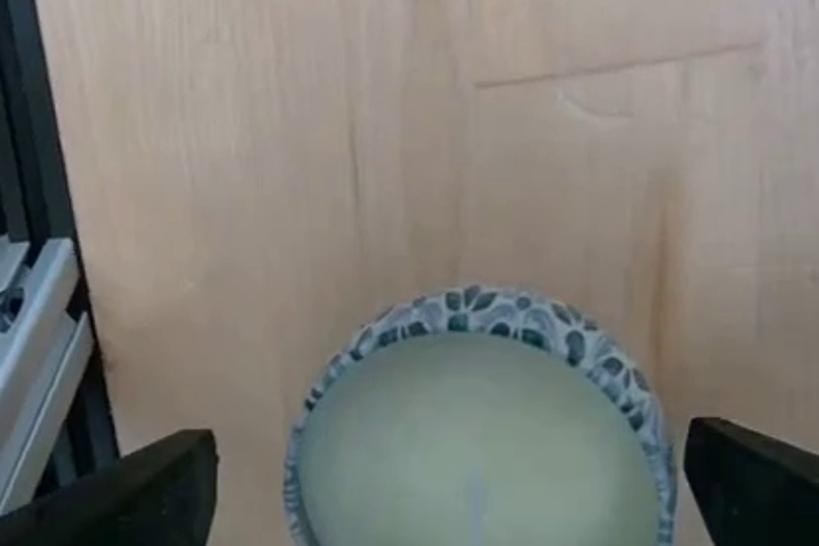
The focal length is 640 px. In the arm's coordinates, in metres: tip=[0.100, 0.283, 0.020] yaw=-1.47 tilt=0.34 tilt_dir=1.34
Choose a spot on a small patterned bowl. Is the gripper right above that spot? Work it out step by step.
Small patterned bowl: at (481, 479)
Going straight down, the gripper lands at: (451, 442)
Error right in the picture ≈ 0.006 m
Error up in the picture ≈ -0.004 m
Picture right, in the arm's axes = (cos(yaw), sin(yaw)) = (cos(-1.47), sin(-1.47)) = (0.101, -0.995)
Picture up, in the arm's axes = (-sin(yaw), cos(yaw)) = (0.995, 0.101)
Move = error right × picture right + error up × picture up = 0.006 × (0.101, -0.995) + (-0.004) × (0.995, 0.101) = (-0.003, -0.006) m
Goal = tip + move = (0.100, 0.283) + (-0.003, -0.006) = (0.097, 0.277) m
Length of the move = √((-0.003)² + (-0.006)²) = 0.007 m
Lined up (within 0.02 m)? 0.007 < 0.02, so yes
